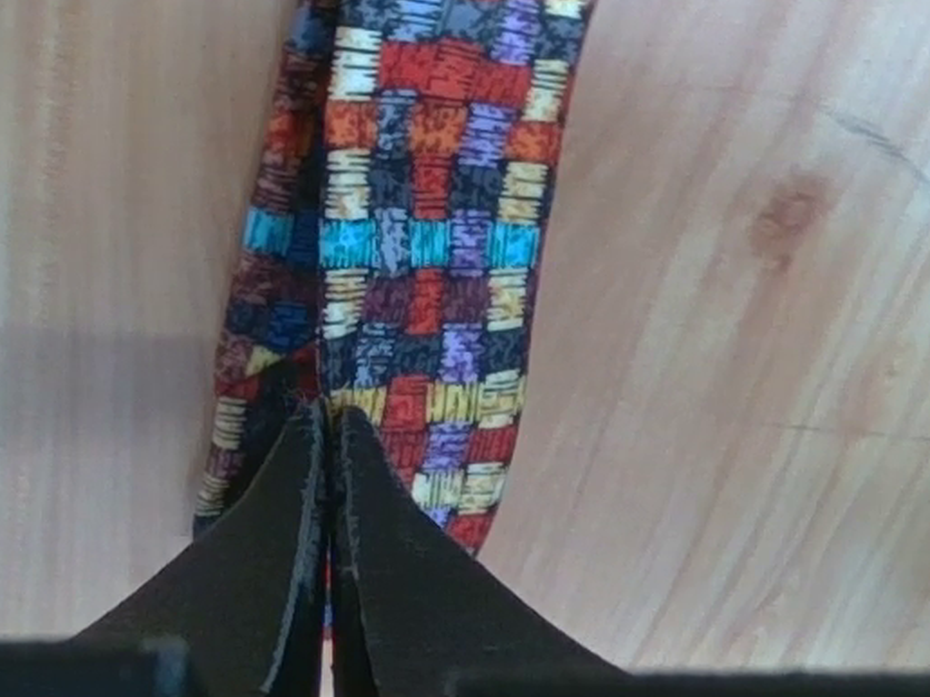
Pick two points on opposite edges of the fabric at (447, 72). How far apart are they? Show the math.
Real size ≈ 3.9 cm
Endpoints: (291, 33), (566, 103)
Size in pixels = sqrt((566 - 291)^2 + (103 - 33)^2) = 284 px
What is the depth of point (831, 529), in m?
0.230
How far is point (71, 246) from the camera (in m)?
0.164
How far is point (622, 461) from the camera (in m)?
0.208
